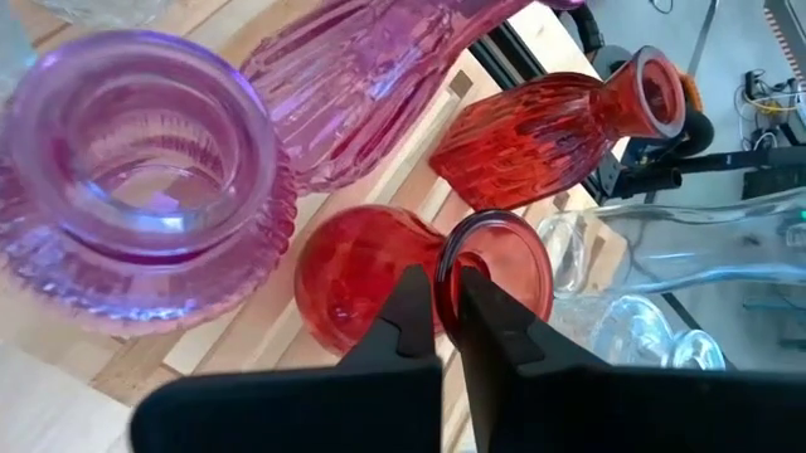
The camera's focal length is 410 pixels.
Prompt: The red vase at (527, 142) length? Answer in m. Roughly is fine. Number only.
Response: 0.11

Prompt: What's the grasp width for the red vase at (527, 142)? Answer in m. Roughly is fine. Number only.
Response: 0.05

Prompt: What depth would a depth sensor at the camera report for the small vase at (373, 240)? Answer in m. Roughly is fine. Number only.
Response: 0.15

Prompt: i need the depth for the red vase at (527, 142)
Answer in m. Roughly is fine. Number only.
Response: 0.19

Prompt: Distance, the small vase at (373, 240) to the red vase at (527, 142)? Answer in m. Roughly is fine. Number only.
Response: 0.09

